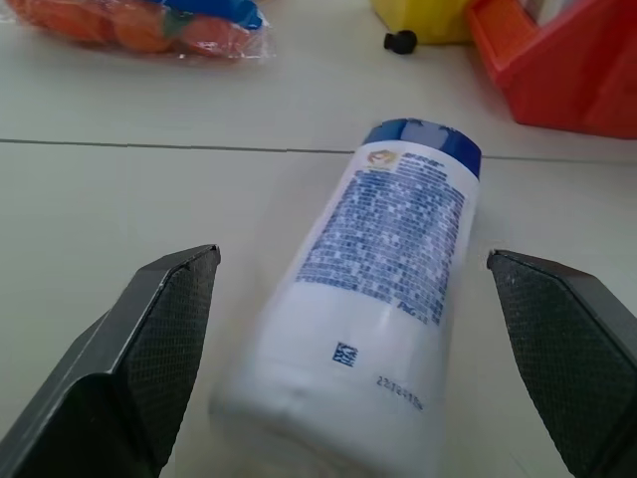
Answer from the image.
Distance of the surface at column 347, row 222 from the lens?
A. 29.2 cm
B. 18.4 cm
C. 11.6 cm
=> C
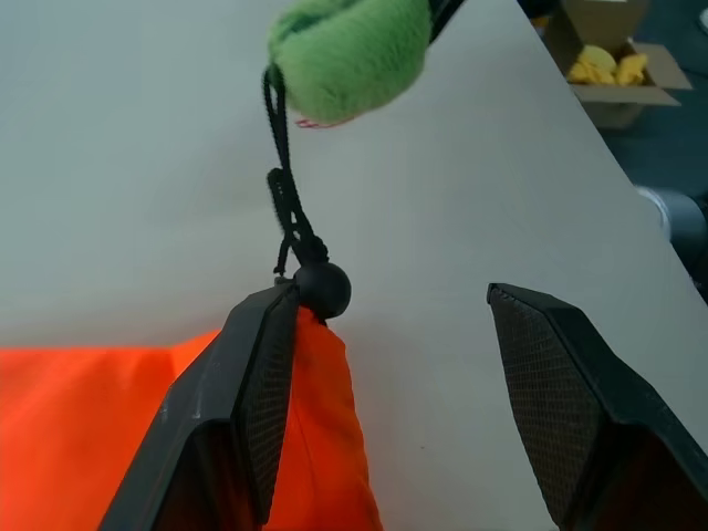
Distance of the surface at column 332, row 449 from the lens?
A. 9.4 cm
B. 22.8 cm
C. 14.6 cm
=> A
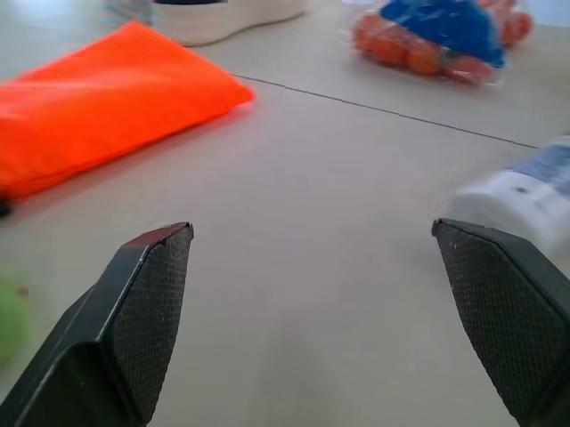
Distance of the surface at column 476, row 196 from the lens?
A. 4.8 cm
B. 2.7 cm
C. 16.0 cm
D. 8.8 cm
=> C
